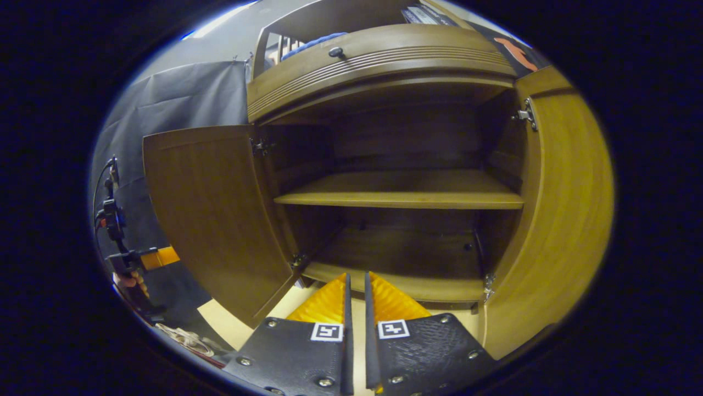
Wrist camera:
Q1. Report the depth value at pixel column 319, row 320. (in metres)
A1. 0.08 m

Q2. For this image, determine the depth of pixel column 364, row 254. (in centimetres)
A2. 53 cm

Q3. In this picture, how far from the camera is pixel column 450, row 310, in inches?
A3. 13 in

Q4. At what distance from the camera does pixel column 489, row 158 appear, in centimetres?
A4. 33 cm

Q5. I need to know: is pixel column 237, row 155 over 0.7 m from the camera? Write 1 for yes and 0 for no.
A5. 0

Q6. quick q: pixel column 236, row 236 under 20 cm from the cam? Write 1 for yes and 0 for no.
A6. 0

